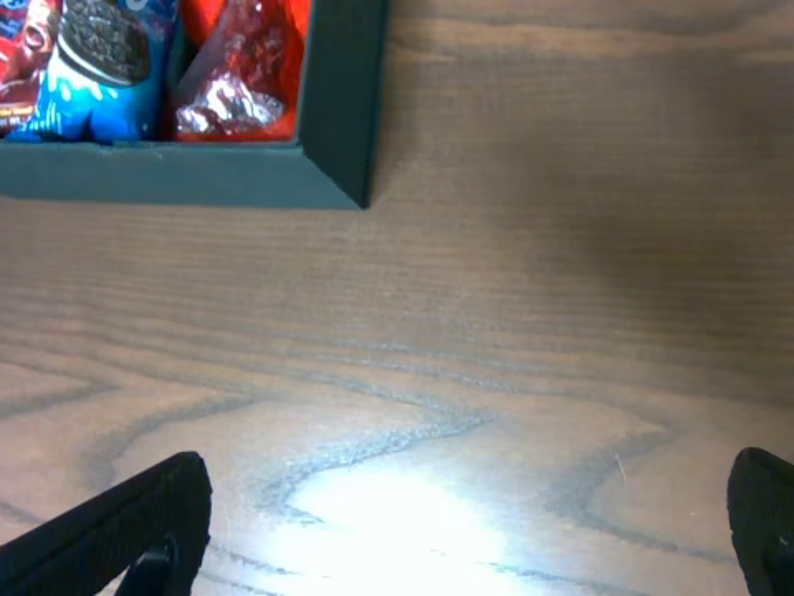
What do the fingertips have to move, sideways, up/down and forward/back, to reach the blue cookie packet? Roughly is fine. Reply in plain English.

Relative to the gripper's fingertips, the blue cookie packet is positioned 6 inches left, 2 inches up and 6 inches forward.

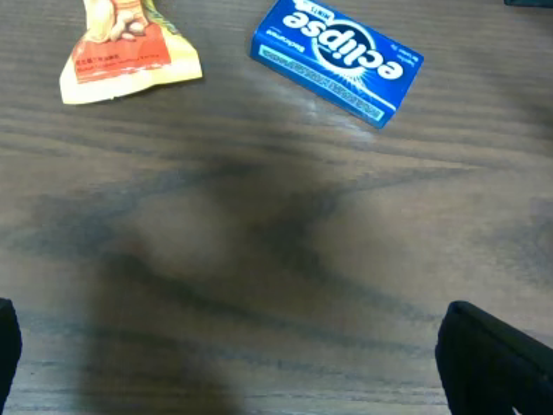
What do the fingertips have to move, sideways, up/down and forward/back, to reach the yellow-orange snack packet? Roughly is fine. Reply in plain English.

Relative to the gripper's fingertips, the yellow-orange snack packet is positioned 2 inches left, 1 inch up and 6 inches forward.

